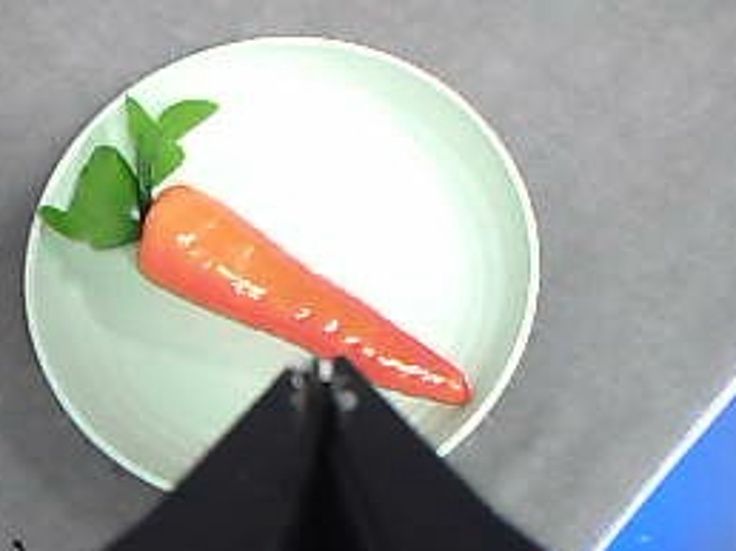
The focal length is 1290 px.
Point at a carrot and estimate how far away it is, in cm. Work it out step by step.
Position in the image: (201, 252)
Opposite edges: (146, 215), (417, 395)
Size in the image = √((417 - 146)² + (395 - 215)²) = 325 px
Physical size ≈ 12.5 cm
Depth = focal length · physical size / size in the image = 1290 · 12.5 / 325 = 49.6 cm
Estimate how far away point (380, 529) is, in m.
0.09
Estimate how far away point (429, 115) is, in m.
0.54
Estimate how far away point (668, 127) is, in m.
0.56
